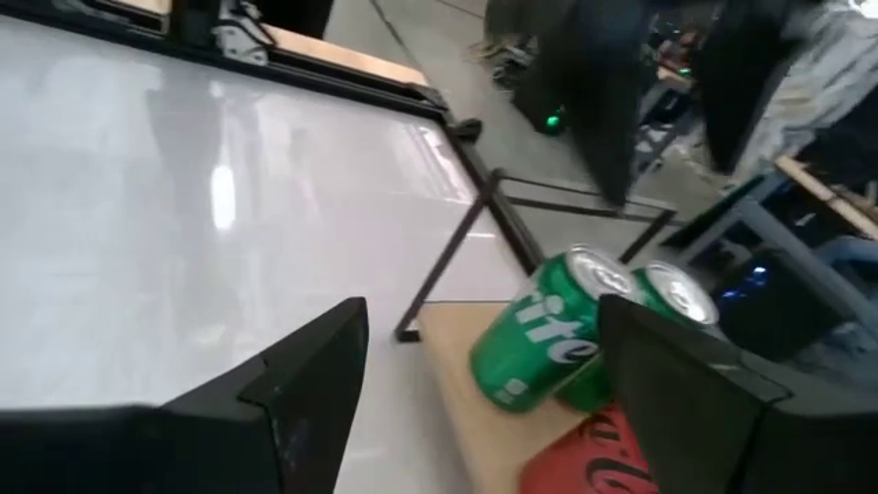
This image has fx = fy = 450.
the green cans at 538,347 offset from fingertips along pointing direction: 15 centimetres
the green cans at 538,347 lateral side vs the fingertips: right
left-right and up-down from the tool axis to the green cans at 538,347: right 5 centimetres, then down 11 centimetres
